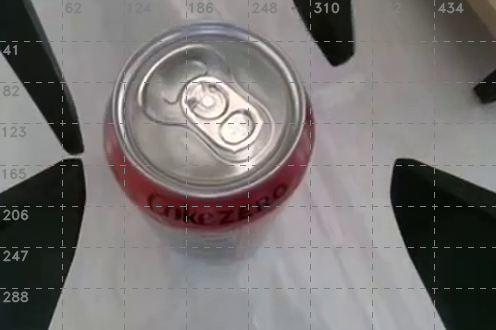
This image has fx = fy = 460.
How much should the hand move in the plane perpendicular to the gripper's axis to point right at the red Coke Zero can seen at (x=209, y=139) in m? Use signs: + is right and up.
(-0.008, 0.003)
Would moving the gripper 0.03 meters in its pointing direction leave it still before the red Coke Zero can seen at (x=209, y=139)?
no
